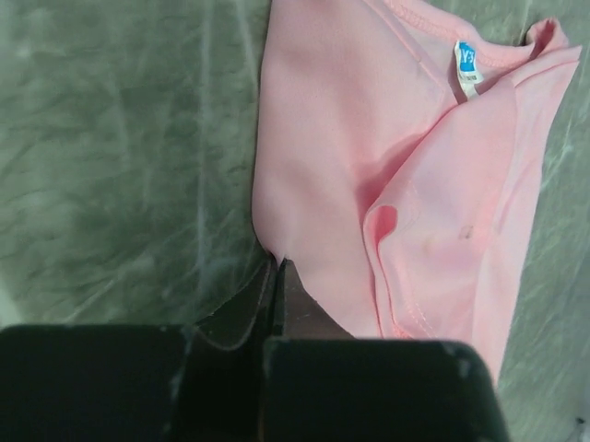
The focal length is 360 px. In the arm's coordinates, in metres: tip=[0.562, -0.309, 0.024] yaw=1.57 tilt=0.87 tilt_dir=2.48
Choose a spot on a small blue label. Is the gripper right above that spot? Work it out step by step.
Small blue label: pixel (467, 52)
Going straight down, the gripper lands at: (275, 264)
Error right in the image ~ 0.110 m
Error up in the image ~ 0.096 m
Image right, in the arm's axes = (cos(yaw), sin(yaw)) = (cos(1.57), sin(1.57)) = (0.001, 1.000)
Image up, in the arm's axes = (-sin(yaw), cos(yaw)) = (-1.000, 0.001)
Move = error right * image right + error up * image up = 0.110 * (0.001, 1.000) + 0.096 * (-1.000, 0.001) = (-0.096, 0.110) m
New position = tip + move = (0.562, -0.309) + (-0.096, 0.110) = (0.466, -0.199) m
Length of the move = sqrt((-0.096)**2 + 0.110**2) = 0.146 m
Lined up (within 0.02 m)? 0.146 >= 0.02, so no
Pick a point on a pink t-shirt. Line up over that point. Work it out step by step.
Pink t-shirt: pixel (396, 183)
Going straight down, the gripper lands at: (275, 264)
Error right in the image ~ 0.060 m
Error up in the image ~ 0.032 m
Image right, in the arm's axes = (cos(yaw), sin(yaw)) = (cos(1.57), sin(1.57)) = (0.001, 1.000)
Image up, in the arm's axes = (-sin(yaw), cos(yaw)) = (-1.000, 0.001)
Move = error right * image right + error up * image up = 0.060 * (0.001, 1.000) + 0.032 * (-1.000, 0.001) = (-0.032, 0.060) m
New position = tip + move = (0.562, -0.309) + (-0.032, 0.060) = (0.530, -0.249) m
Length of the move = sqrt((-0.032)**2 + 0.060**2) = 0.068 m
Already lined up (within 0.02 m)? 0.068 >= 0.02, so no
